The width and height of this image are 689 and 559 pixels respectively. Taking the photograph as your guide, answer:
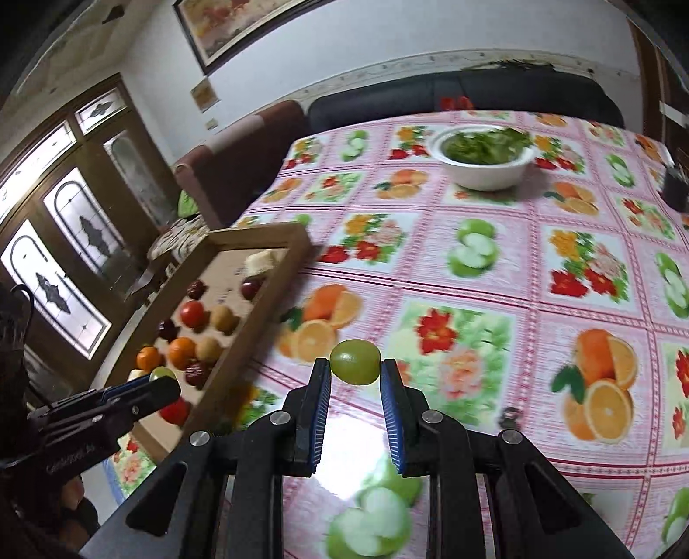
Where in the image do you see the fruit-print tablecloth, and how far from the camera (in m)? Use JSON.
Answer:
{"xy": [521, 276], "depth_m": 0.197}

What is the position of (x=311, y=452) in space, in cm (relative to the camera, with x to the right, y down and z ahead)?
(-1.0, 4.9, 6.5)

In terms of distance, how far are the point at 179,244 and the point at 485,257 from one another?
2.12 metres

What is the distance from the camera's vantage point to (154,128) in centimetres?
223.0

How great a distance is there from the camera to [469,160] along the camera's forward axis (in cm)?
27.8

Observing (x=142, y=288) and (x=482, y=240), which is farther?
(x=142, y=288)

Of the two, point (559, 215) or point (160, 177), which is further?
point (160, 177)

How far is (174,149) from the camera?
2463 millimetres

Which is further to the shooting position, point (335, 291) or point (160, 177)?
point (160, 177)

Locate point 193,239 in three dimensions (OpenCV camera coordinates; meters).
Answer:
(-1.074, -0.300, 1.692)

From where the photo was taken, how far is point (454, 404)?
151 mm

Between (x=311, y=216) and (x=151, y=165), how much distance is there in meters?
3.27

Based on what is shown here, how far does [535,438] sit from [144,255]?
11.231ft

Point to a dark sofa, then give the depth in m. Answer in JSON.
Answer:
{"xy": [455, 93], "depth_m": 1.003}

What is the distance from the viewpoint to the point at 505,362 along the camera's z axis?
15.5 cm

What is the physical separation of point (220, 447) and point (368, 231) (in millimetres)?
280

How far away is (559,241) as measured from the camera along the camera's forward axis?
0.20 metres

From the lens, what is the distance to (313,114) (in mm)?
1455

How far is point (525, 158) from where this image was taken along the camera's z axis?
241 mm
